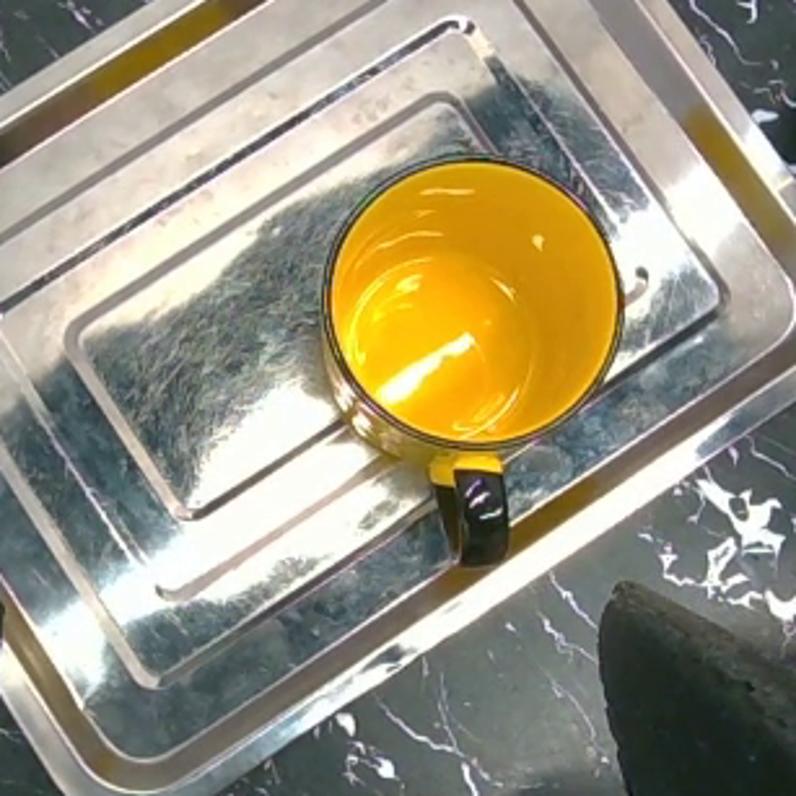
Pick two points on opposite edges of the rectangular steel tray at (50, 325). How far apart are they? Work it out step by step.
True size ≈ 25.8 cm
Edge pixels: (122, 24), (504, 598)
Apparent size = √((504 − 122)² + (598 − 24)²) = 689 px
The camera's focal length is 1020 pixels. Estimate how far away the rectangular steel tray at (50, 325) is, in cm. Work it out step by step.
Depth = focal length × true size / apparent size = 1020 × 25.8 / 689 = 38.2 cm
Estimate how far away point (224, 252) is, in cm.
38.6
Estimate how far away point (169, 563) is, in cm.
37.6
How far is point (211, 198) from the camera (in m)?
0.388
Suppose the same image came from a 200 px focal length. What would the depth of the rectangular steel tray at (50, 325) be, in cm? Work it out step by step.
Depth = focal length × true size / apparent size = 200 × 25.8 / 689 = 7.5 cm
